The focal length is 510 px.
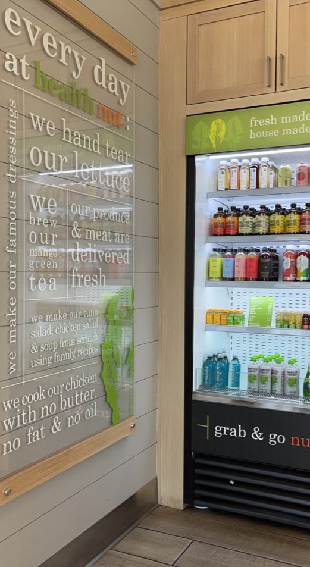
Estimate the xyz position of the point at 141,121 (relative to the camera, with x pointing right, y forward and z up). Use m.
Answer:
(-0.08, 2.96, 0.94)

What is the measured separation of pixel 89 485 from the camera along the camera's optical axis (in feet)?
8.31

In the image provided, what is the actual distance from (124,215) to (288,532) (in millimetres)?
1978

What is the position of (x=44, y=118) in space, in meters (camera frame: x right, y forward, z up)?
(-0.47, 2.18, 0.70)

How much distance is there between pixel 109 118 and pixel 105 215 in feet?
1.67

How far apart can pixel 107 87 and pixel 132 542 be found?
2.39m

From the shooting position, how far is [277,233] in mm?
2922

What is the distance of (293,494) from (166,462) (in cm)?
78

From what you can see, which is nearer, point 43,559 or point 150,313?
point 43,559

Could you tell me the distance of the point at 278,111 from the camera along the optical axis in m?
2.79

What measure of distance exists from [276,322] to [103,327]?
1064 mm

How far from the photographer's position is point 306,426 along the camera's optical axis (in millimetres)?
2775

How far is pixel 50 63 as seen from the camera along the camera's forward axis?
87.2 inches

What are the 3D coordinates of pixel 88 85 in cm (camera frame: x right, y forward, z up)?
(-32, 248, 96)

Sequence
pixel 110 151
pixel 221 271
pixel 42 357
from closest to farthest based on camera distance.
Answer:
pixel 42 357, pixel 110 151, pixel 221 271

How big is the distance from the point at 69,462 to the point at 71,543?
41 centimetres

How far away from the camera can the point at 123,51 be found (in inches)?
107

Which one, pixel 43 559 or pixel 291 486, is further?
pixel 291 486

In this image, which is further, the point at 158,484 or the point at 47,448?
the point at 158,484

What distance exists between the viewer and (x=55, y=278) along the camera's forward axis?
2265 millimetres

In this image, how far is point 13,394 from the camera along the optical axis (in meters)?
2.03

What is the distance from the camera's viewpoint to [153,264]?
312cm

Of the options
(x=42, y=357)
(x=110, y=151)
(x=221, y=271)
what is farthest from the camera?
(x=221, y=271)
